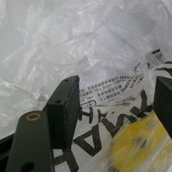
| front-most of point (50,28), point (130,142) | Point (130,142). |
| front-most of point (147,66), point (135,148) | Point (135,148). |
| front-most of point (42,22), point (100,146) | Point (100,146). |
| lens-to-point (88,17) distance | 8 in. |
| 3D distance between point (88,17) and point (135,148) | 7 in. |
